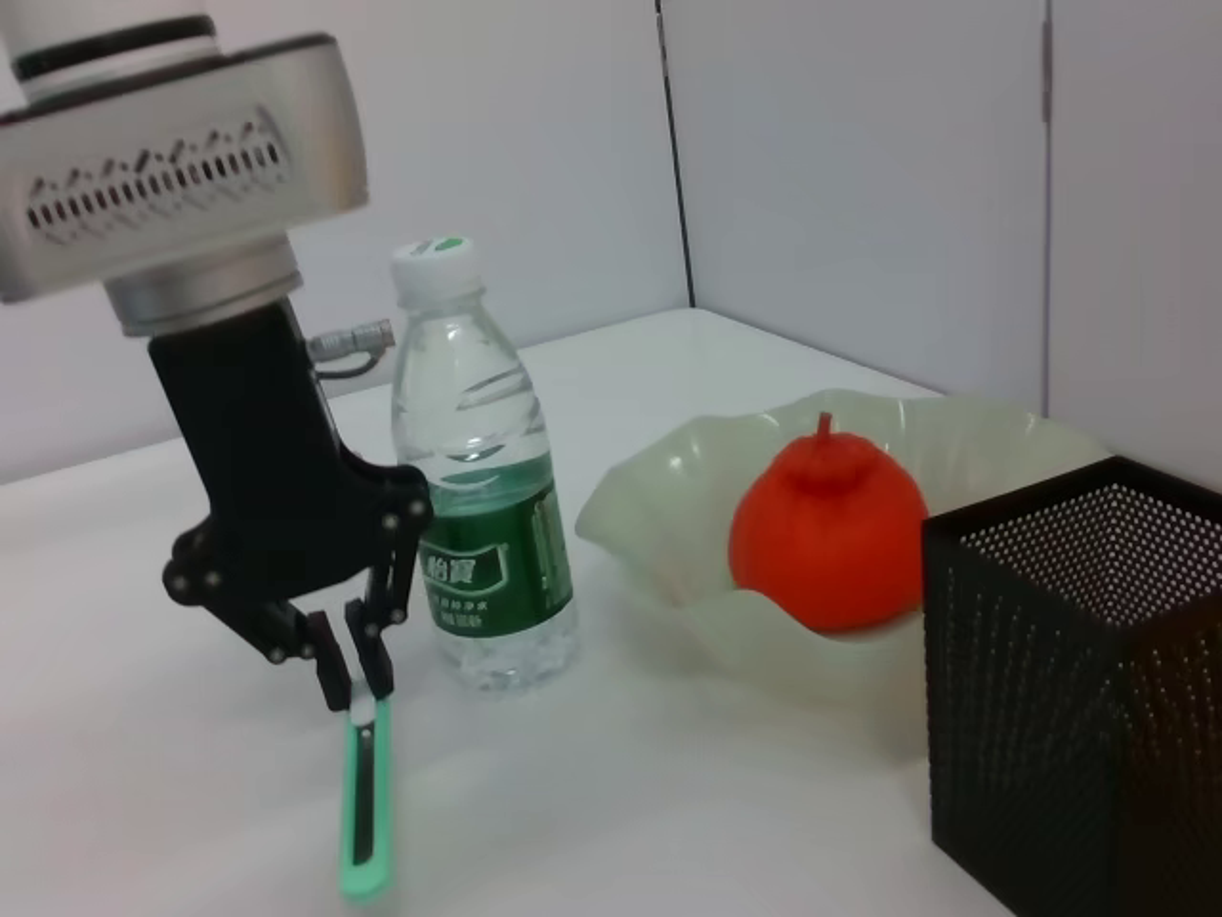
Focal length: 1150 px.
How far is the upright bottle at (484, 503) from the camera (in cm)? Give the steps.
Real size ≈ 17.9 cm
Edge pixels: (429, 242), (523, 686)
Apparent size = sqrt((523 - 429)^2 + (686 - 242)^2) = 454 px
Distance from the camera = focal length * real size / apparent size = 1150 * 17.9 / 454 = 45.3 cm
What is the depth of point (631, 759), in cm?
41.7
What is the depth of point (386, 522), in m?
0.371
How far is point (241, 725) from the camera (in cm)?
47.4
